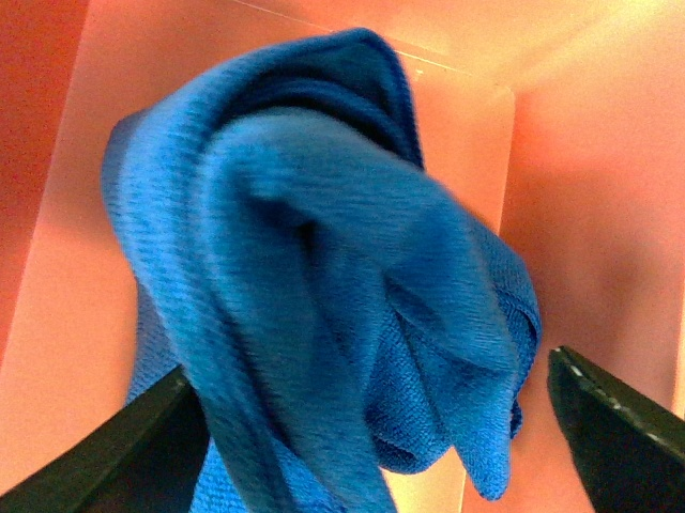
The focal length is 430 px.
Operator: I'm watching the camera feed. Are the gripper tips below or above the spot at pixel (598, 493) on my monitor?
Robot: above
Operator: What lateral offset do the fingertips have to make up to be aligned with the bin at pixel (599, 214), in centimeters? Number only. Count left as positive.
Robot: -9.4
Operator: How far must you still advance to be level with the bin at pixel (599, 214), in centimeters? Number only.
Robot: 8.0
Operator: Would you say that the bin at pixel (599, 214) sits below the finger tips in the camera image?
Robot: no
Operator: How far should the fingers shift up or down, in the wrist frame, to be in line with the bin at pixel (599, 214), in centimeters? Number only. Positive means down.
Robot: -0.2
